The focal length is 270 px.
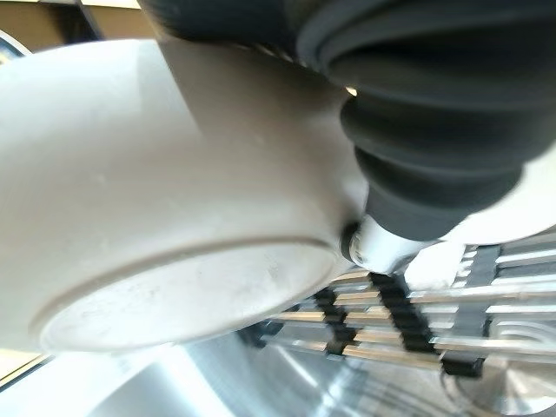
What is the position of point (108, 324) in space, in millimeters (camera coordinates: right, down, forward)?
(-67, 38, 104)

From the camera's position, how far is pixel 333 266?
12.1 centimetres

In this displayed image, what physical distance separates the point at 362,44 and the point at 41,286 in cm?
9.3

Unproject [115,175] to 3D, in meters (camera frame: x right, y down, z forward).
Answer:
(-0.038, -0.011, 0.061)

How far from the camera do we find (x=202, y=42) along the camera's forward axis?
6.8 centimetres

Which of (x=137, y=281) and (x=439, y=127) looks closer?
(x=439, y=127)

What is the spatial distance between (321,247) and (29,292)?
0.278ft

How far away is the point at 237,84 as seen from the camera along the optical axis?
66mm

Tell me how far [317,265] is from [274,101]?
69 millimetres

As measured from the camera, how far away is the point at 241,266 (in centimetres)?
9.7

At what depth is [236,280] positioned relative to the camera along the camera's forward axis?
108mm

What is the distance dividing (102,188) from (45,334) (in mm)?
62

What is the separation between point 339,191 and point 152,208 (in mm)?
55

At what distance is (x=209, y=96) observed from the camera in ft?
0.21

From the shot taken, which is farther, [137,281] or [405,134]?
[137,281]

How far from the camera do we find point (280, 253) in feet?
0.31

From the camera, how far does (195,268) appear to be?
0.290 feet

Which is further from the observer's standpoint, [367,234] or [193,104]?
[367,234]

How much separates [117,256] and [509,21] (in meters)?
0.09

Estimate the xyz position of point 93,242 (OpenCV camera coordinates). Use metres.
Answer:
(-0.045, 0.004, 0.065)

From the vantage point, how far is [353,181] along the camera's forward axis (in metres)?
0.09
